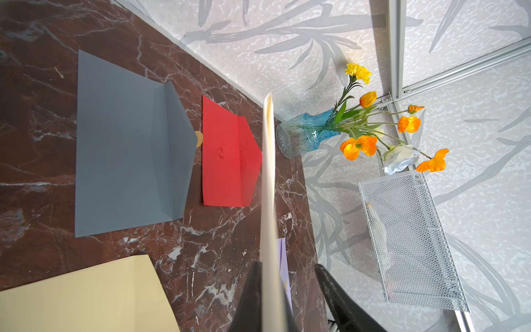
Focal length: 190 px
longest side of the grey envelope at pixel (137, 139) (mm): 218
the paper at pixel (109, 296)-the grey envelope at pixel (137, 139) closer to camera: paper
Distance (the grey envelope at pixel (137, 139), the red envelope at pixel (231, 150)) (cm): 19.8
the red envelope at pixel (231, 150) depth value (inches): 17.3
